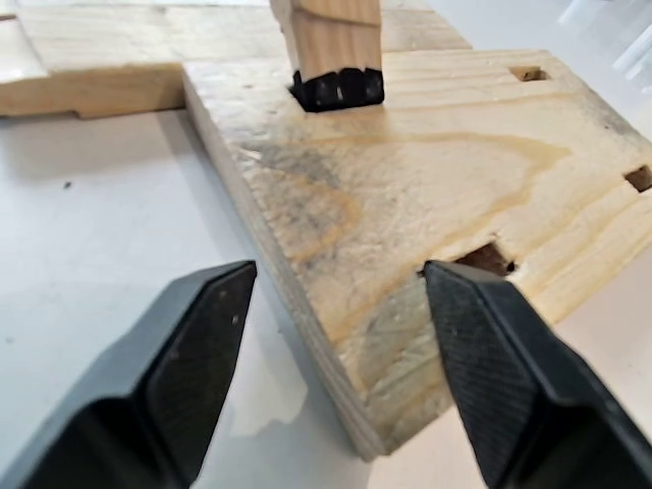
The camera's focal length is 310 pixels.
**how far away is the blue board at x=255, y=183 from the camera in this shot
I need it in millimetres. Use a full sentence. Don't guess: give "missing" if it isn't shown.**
missing

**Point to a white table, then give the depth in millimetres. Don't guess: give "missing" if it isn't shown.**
x=92, y=234, 108 mm

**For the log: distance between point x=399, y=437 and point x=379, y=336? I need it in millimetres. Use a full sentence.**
The straight-line distance between point x=399, y=437 and point x=379, y=336 is 25 mm.

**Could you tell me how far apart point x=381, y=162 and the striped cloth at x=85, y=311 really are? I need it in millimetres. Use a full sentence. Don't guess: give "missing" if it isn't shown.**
missing

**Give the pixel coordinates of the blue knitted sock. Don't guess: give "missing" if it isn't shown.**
missing

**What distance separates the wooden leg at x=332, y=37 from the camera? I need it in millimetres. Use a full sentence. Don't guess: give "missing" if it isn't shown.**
Relative to the camera, the wooden leg at x=332, y=37 sits at a depth of 122 mm.

